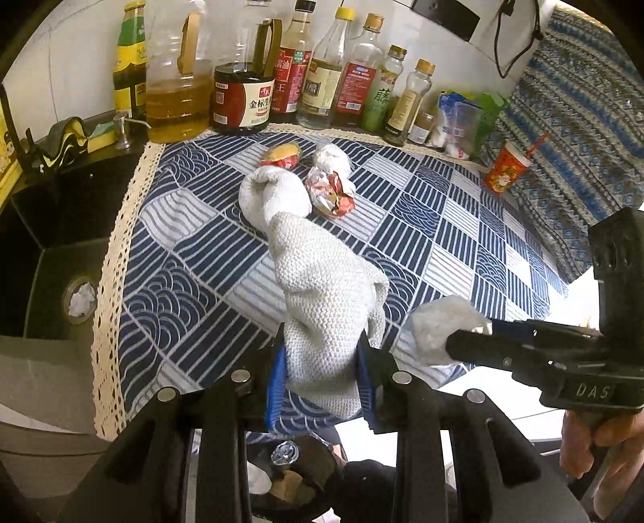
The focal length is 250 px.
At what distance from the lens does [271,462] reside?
1.413ft

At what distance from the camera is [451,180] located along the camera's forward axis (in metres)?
0.445

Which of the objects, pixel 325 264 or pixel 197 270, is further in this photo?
pixel 197 270

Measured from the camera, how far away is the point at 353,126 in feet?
1.488

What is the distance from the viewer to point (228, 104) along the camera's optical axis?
29.6 centimetres

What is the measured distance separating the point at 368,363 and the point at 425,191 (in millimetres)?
374

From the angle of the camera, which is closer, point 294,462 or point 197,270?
point 197,270

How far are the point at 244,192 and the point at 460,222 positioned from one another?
334 millimetres

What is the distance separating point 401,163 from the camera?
417mm

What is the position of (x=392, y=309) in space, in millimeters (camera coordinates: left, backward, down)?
(-69, -240, 41)

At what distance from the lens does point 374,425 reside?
0.066m

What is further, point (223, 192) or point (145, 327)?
point (223, 192)

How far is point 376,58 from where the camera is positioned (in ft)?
1.093

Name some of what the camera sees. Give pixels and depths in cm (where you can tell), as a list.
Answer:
- straw [537, 145]
- white paper ball [332, 159]: 30.1 cm
- white knitted glove [322, 298]: 9.6 cm
- dark sink [40, 248]
- yellow-red wrapper [282, 154]: 30.7 cm
- blue patterned tablecloth [442, 224]: 34.4 cm

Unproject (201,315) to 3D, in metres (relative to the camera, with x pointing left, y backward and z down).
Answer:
(0.102, -0.189, 0.039)

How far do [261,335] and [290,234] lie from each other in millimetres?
121

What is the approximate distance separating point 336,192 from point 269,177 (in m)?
0.076

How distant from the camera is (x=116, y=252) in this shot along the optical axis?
0.617 feet
